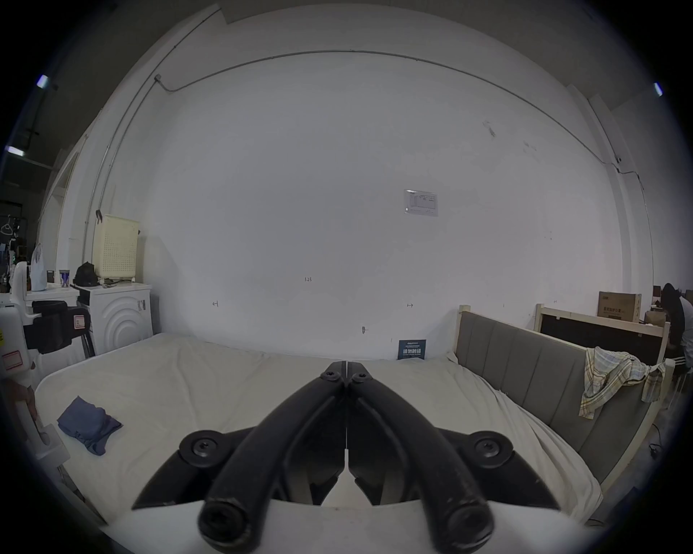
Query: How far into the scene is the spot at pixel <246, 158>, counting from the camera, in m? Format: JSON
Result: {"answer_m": 1.181}
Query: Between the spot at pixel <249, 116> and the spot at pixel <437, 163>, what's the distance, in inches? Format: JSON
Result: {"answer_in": 58.1}
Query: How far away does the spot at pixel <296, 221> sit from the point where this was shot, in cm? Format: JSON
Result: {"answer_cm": 118.7}
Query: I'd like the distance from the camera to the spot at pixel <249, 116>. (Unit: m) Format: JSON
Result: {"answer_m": 1.172}
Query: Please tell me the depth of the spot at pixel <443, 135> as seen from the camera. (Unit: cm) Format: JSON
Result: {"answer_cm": 117.6}
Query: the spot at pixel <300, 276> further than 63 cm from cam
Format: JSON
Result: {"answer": true}
